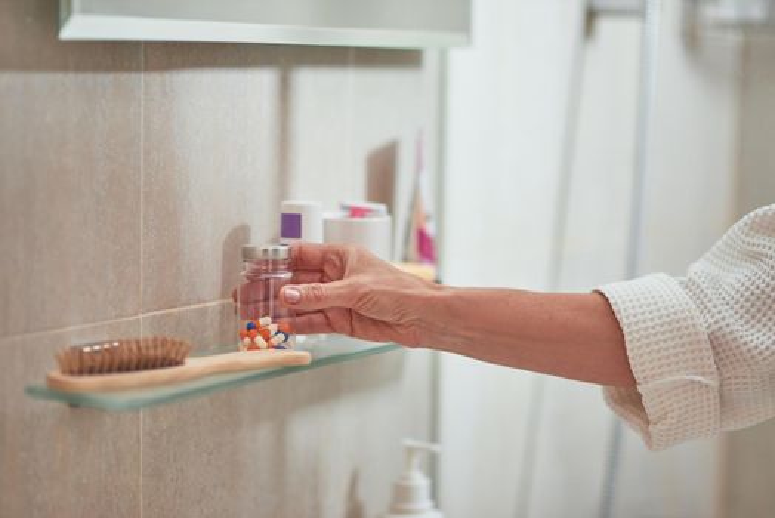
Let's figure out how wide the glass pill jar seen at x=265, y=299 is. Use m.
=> 0.048
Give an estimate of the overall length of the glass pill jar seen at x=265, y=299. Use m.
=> 0.088
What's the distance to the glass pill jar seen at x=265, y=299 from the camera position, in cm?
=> 157.4
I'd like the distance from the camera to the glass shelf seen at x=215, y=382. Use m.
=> 1.434
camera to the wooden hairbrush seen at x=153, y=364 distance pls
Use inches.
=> 55.6
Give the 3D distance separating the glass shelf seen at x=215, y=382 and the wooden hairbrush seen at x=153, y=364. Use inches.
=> 2.1
